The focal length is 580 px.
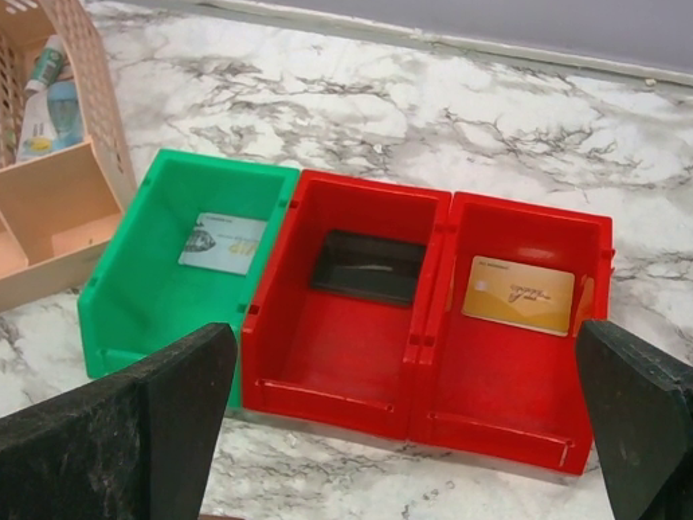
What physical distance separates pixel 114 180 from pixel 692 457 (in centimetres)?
50.2

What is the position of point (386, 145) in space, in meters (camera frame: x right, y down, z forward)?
(0.040, -0.112, 0.570)

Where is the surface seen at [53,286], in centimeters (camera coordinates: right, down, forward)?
(-24.3, 2.3, 52.7)

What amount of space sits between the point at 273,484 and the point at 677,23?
22.19 inches

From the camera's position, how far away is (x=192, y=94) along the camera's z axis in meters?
0.639

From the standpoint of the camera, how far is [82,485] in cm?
8.9

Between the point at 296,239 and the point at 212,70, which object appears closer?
the point at 296,239

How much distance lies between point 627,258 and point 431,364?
223 mm

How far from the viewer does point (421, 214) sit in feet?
1.493

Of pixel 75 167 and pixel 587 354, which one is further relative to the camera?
pixel 75 167

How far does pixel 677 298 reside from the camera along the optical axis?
0.447 metres

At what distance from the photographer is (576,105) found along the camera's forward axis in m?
0.565

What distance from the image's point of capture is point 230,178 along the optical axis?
0.489 m

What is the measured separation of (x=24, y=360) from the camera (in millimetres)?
508

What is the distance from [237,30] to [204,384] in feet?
2.057

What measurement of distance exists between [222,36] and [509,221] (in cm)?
42.4

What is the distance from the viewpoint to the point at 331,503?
16.33 inches

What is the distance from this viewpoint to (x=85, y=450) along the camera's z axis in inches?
3.52

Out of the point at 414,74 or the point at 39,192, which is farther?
the point at 414,74

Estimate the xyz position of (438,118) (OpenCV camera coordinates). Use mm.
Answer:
(93, -142, 579)

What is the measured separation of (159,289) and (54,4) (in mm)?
284

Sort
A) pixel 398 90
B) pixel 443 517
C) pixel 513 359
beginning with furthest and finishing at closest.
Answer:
pixel 398 90
pixel 513 359
pixel 443 517

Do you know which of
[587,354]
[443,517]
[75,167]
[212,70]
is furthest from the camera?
[212,70]
